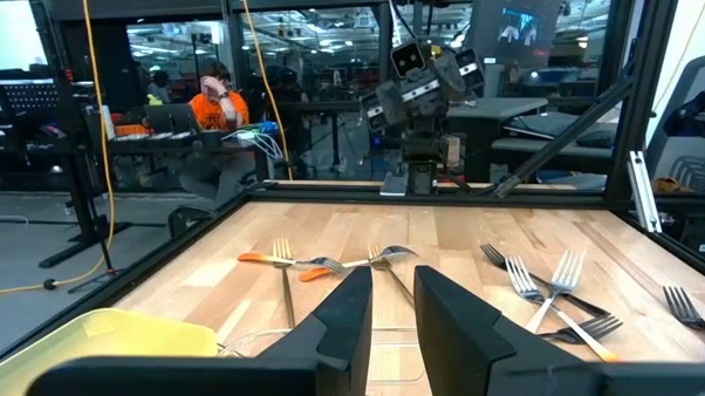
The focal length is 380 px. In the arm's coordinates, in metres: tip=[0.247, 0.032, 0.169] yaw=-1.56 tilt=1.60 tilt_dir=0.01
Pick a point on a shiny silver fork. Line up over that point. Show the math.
Shiny silver fork: pixel (380, 263)
Spot straight below the gripper: below the picture
Error right in the picture ≈ 0.020 m
Error up in the picture ≈ 0.376 m
Picture right, in the arm's axes = (cos(yaw), sin(yaw)) = (cos(-1.56), sin(-1.56)) = (0.011, -1.000)
Picture up, in the arm's axes = (-sin(yaw), cos(yaw)) = (1.000, 0.011)
Move = error right · picture right + error up · picture up = 0.020 · (0.011, -1.000) + 0.376 · (1.000, 0.011) = (0.376, -0.016) m
New position = tip + move = (0.247, 0.032) + (0.376, -0.016) = (0.623, 0.016) m
Length of the move = √(0.376² + (-0.016)²) = 0.376 m
Lined up already (within 0.02 m)? 0.376 ≥ 0.02, so no
